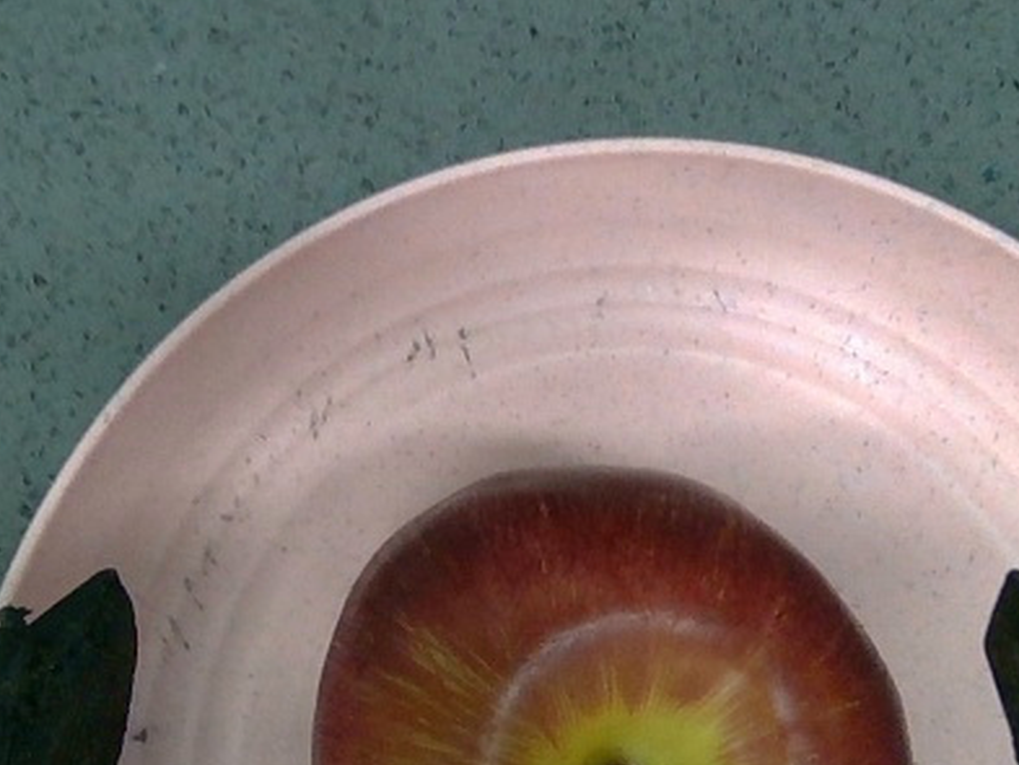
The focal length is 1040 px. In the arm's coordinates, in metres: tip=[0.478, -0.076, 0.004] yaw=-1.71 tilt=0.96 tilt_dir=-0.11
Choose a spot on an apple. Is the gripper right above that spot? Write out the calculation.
Apple: pixel (613, 755)
Spot straight below the gripper: (550, 639)
Offset right in the picture: about 0.007 m
Offset up in the picture: about -0.012 m
Picture right, in the arm's axes = (cos(yaw), sin(yaw)) = (cos(-1.71), sin(-1.71)) = (-0.139, -0.990)
Picture up, in the arm's axes = (-sin(yaw), cos(yaw)) = (0.990, -0.139)
Move = offset right * picture right + offset up * picture up = 0.007 * (-0.139, -0.990) + (-0.012) * (0.990, -0.139) = (-0.013, -0.005) m
Goal = tip + move = (0.478, -0.076) + (-0.013, -0.005) = (0.465, -0.081) m
Length of the move = sqrt((-0.013)^2 + (-0.005)^2) = 0.014 m
Lined up (within 0.02 m)? 0.014 < 0.02, so yes
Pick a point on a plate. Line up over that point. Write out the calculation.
Plate: pixel (665, 328)
Spot straight below the gripper: (550, 639)
Offset right in the picture: about 0.027 m
Offset up in the picture: about 0.071 m
Picture right, in the arm's axes = (cos(yaw), sin(yaw)) = (cos(-1.71), sin(-1.71)) = (-0.139, -0.990)
Picture up, in the arm's axes = (-sin(yaw), cos(yaw)) = (0.990, -0.139)
Move = offset right * picture right + offset up * picture up = 0.027 * (-0.139, -0.990) + 0.071 * (0.990, -0.139) = (0.067, -0.037) m
Goal = tip + move = (0.478, -0.076) + (0.067, -0.037) = (0.545, -0.113) m
Length of the move = sqrt(0.067^2 + (-0.037)^2) = 0.077 m
Lined up before moving (within 0.02 m)? 0.077 >= 0.02, so no
